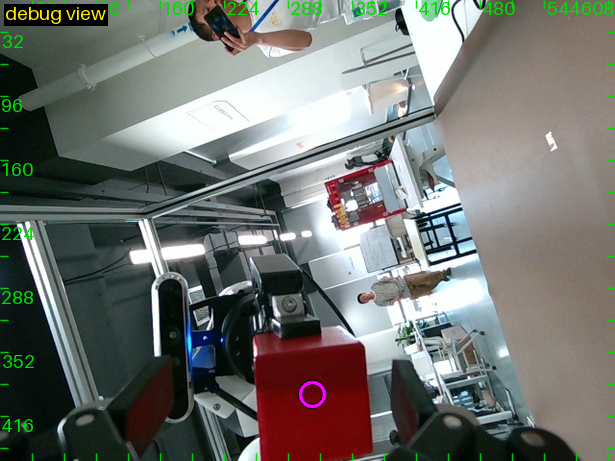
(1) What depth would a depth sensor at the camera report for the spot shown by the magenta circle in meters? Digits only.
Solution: 0.187
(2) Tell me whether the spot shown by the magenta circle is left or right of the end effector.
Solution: right
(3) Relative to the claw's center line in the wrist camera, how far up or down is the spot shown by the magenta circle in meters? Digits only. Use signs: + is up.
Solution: -0.024
